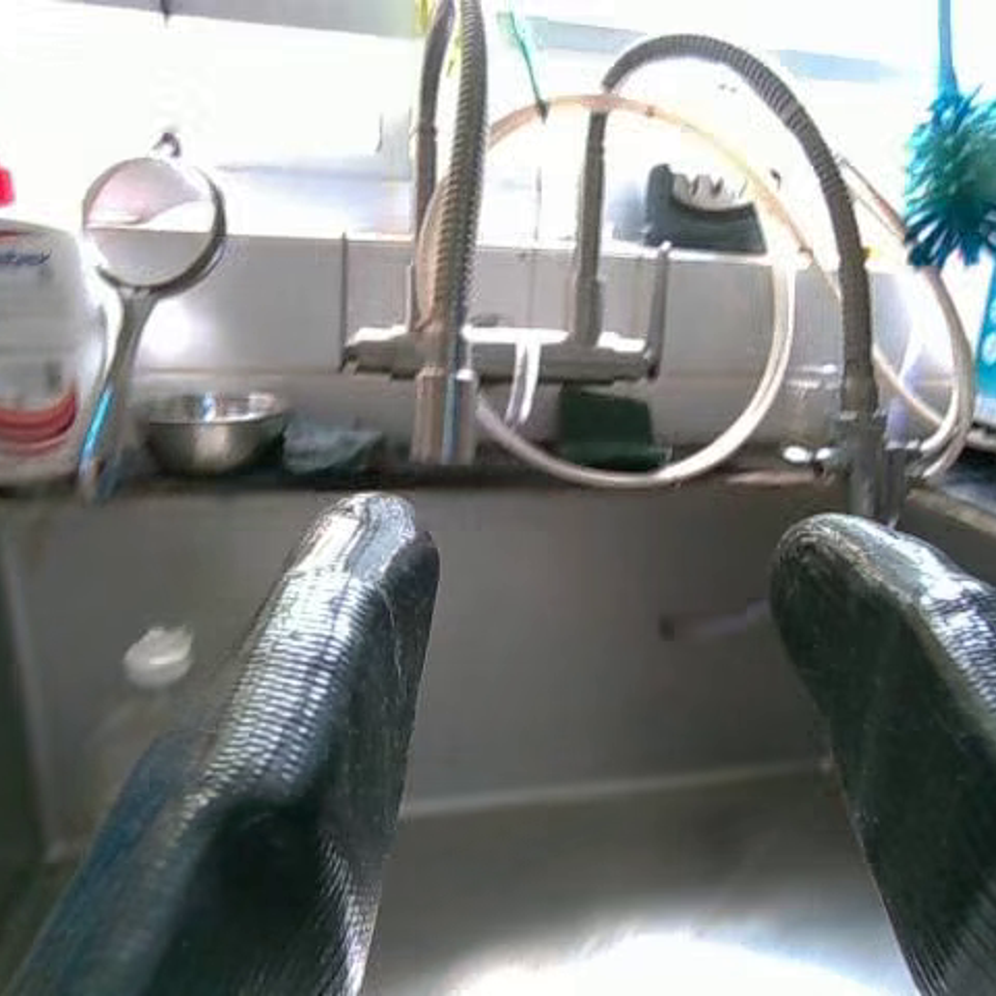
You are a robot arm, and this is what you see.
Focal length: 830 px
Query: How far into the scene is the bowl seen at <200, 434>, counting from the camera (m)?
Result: 0.454 m.
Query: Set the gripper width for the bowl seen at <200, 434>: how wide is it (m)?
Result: 0.072 m.
